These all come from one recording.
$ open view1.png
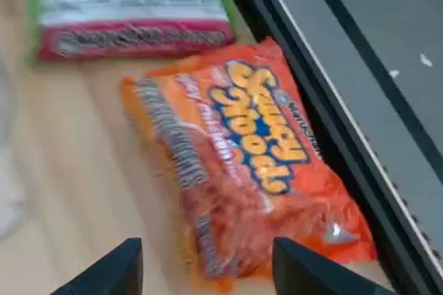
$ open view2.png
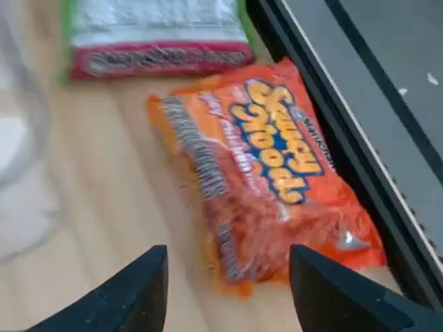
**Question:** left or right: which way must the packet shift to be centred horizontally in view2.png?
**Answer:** right

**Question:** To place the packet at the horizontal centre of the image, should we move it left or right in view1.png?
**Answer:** right

